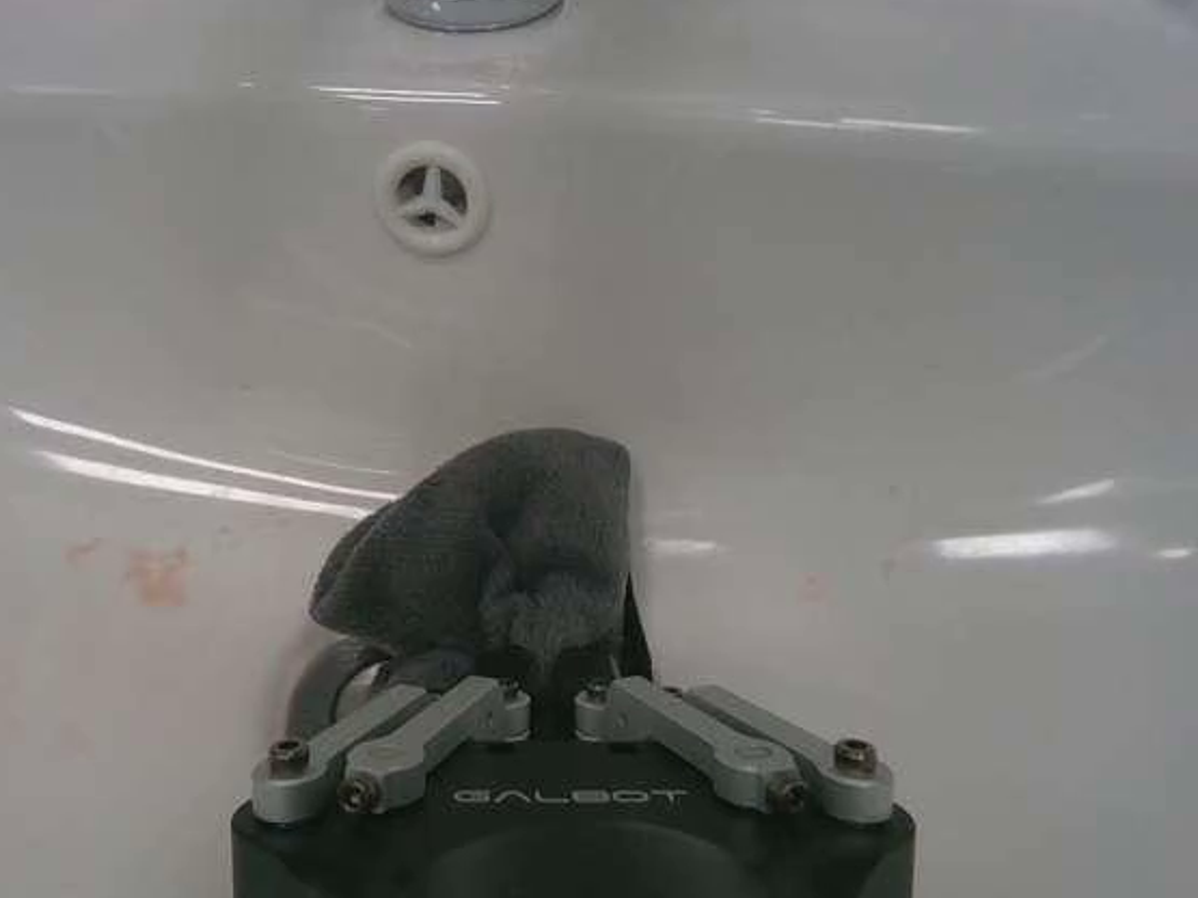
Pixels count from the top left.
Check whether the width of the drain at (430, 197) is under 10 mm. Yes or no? no
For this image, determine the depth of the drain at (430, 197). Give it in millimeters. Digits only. 208
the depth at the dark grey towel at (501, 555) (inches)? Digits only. 8.1
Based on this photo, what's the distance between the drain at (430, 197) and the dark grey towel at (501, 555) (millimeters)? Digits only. 90
